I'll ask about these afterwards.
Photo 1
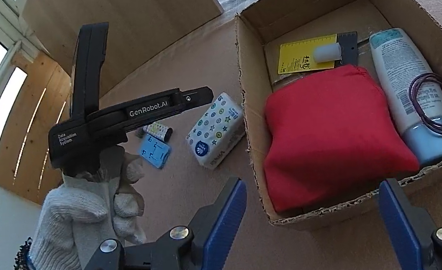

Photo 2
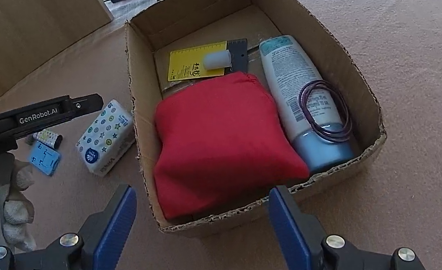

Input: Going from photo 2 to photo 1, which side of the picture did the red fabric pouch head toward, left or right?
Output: right
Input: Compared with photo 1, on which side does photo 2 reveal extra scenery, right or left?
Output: right
